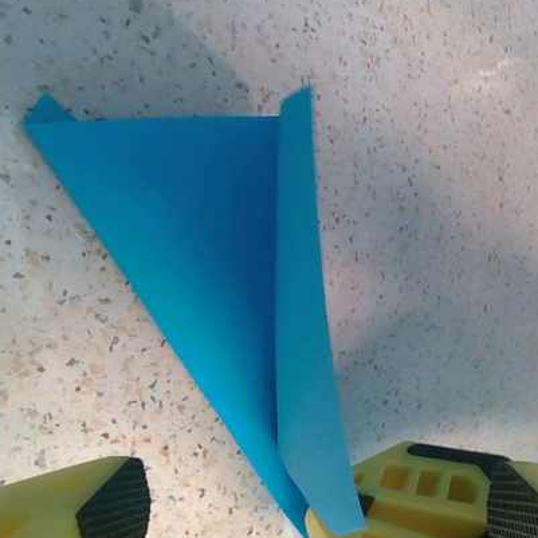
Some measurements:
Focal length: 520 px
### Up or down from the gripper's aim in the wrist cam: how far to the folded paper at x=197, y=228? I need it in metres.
Up: 0.012 m.

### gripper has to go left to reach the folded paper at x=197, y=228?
Yep.

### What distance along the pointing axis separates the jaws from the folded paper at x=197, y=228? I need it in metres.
0.099 m.

